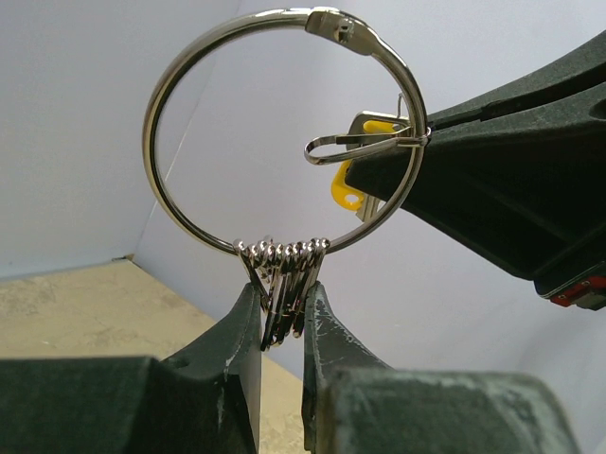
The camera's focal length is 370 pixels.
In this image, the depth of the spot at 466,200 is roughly 13.3 cm.
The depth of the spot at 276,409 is 58.3 cm.
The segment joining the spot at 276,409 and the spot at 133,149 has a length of 53.1 cm.
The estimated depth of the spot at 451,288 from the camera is 63.2 cm.
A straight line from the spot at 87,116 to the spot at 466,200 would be 62.6 cm long.
